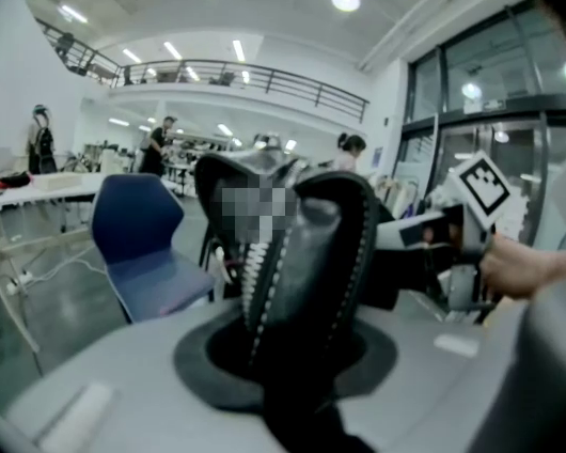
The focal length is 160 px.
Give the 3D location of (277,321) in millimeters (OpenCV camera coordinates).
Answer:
(-3, 45, 71)

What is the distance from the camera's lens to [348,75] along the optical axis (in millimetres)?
2995

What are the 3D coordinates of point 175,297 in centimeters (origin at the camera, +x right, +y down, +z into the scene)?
(-41.1, 28.1, 53.1)

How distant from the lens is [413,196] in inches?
78.17

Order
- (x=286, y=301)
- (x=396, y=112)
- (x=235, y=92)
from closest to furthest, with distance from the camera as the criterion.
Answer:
(x=286, y=301) → (x=396, y=112) → (x=235, y=92)

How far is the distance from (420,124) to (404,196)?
1.552m

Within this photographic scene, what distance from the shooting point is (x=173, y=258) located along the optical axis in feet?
2.392

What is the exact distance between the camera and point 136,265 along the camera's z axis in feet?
1.886

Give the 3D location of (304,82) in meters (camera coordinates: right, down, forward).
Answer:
(0.556, -3.519, 3.071)

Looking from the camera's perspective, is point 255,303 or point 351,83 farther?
point 351,83

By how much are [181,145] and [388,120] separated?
15.873ft

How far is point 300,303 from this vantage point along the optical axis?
0.235 ft

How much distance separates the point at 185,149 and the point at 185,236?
2.790m

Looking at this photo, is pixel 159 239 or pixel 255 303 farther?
pixel 159 239

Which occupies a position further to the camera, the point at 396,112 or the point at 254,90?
the point at 254,90

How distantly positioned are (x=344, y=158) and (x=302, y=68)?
142.20 inches

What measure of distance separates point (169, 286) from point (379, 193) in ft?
11.407

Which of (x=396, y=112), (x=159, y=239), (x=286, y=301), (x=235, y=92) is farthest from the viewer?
(x=235, y=92)

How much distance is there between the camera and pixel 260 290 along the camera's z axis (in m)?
0.074

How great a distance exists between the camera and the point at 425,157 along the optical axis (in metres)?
2.156

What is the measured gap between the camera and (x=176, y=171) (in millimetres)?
3347

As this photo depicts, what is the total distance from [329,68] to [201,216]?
183.44 inches

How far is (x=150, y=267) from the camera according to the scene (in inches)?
23.85
